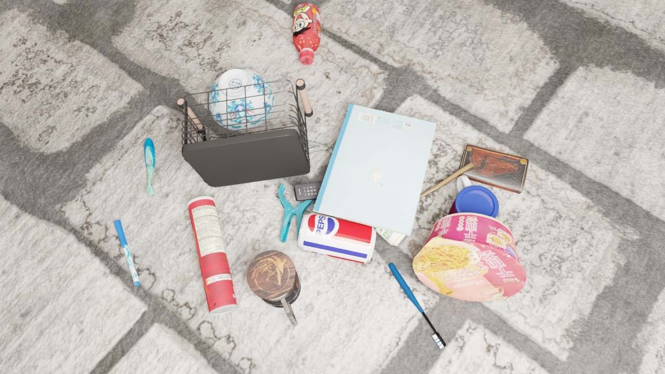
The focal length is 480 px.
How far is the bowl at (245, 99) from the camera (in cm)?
99.7
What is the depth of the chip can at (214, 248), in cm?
87.5
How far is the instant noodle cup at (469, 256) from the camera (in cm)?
79.7
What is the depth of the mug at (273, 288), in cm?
81.3
